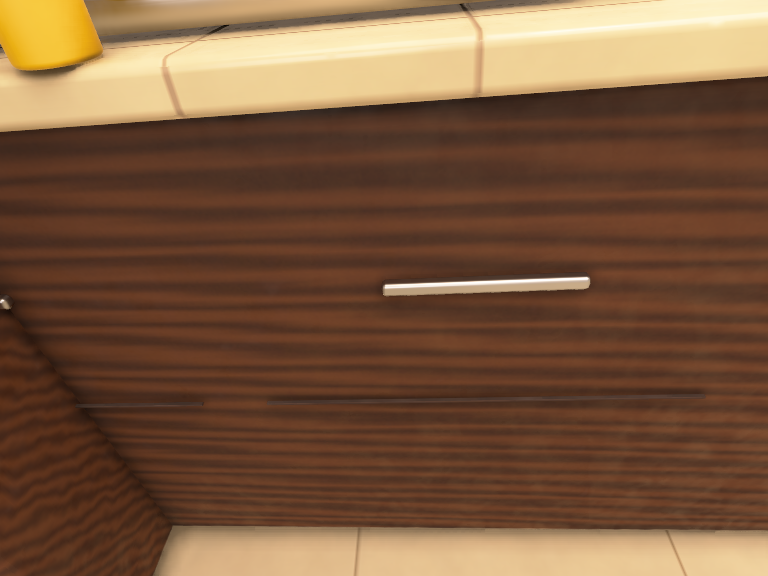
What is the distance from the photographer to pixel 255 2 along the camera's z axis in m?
0.43

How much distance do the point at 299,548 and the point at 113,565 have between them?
1.075ft

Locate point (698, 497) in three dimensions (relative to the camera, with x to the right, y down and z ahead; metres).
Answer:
(0.551, 0.367, 0.811)

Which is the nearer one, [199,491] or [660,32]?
[660,32]

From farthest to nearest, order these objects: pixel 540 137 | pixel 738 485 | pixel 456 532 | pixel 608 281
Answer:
pixel 456 532 → pixel 738 485 → pixel 608 281 → pixel 540 137

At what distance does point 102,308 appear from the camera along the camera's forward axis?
0.60 meters

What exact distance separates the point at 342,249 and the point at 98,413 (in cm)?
52.4

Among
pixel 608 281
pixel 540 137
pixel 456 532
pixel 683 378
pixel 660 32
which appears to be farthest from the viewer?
pixel 456 532

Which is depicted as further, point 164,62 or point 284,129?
point 284,129

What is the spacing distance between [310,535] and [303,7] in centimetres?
93.0

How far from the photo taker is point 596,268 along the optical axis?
52.8 centimetres

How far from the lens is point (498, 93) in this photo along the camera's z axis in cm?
37.4

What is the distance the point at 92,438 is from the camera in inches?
29.60

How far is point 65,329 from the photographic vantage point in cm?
62.9

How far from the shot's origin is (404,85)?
1.214 feet

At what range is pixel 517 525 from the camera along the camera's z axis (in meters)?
0.90

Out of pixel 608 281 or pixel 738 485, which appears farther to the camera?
pixel 738 485

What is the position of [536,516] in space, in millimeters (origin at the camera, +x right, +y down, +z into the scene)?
(289, 433, 878)

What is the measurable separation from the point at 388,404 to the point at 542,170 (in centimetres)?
40.3

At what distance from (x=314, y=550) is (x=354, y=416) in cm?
39.8

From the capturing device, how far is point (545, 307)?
1.858 feet

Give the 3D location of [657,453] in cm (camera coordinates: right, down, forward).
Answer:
(43.6, 26.4, 73.8)

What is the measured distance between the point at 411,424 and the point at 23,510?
54.2 cm
